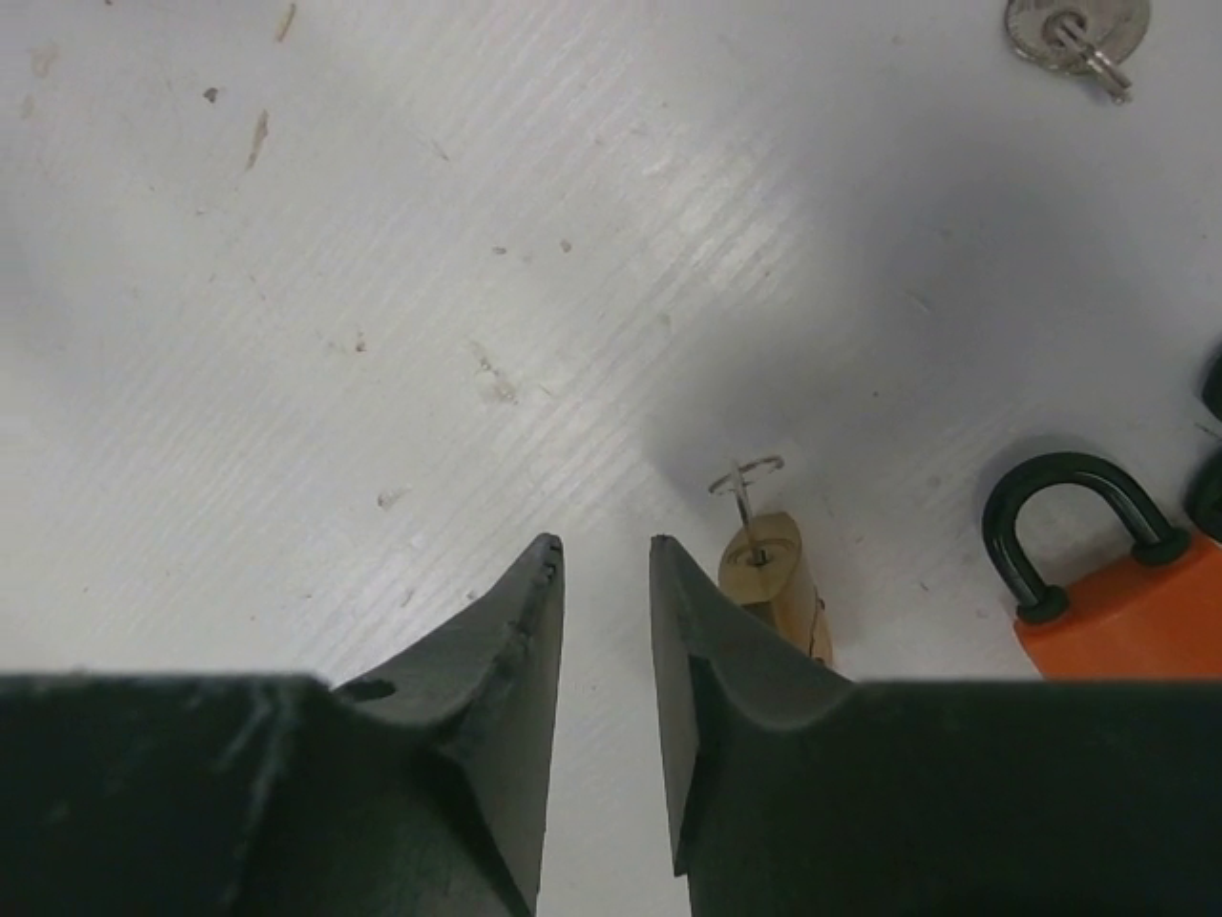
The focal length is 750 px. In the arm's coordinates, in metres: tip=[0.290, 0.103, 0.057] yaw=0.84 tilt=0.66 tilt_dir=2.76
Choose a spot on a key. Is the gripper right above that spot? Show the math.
Key: at (1066, 37)
Going straight down, the gripper lands at: (649, 493)
Error right in the image ~ 0.079 m
Error up in the image ~ 0.098 m
Image right, in the arm's axes = (cos(yaw), sin(yaw)) = (cos(0.84), sin(0.84)) = (0.667, 0.745)
Image up, in the arm's axes = (-sin(yaw), cos(yaw)) = (-0.745, 0.667)
Move = error right * image right + error up * image up = 0.079 * (0.667, 0.745) + 0.098 * (-0.745, 0.667) = (-0.020, 0.124) m
New position = tip + move = (0.290, 0.103) + (-0.020, 0.124) = (0.270, 0.227) m
Distance to move = sqrt((-0.020)**2 + 0.124**2) = 0.126 m
Lined up (within 0.02 m)? 0.126 >= 0.02, so no
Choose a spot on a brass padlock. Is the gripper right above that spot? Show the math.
Brass padlock: at (760, 574)
Going straight down, the gripper lands at: (649, 493)
Error right in the image ~ 0.030 m
Error up in the image ~ -0.005 m
Image right, in the arm's axes = (cos(yaw), sin(yaw)) = (cos(0.84), sin(0.84)) = (0.667, 0.745)
Image up, in the arm's axes = (-sin(yaw), cos(yaw)) = (-0.745, 0.667)
Move = error right * image right + error up * image up = 0.030 * (0.667, 0.745) + (-0.005) * (-0.745, 0.667) = (0.024, 0.019) m
New position = tip + move = (0.290, 0.103) + (0.024, 0.019) = (0.314, 0.122) m
Distance to move = sqrt(0.024**2 + 0.019**2) = 0.031 m
Lined up (within 0.02 m)? 0.031 >= 0.02, so no
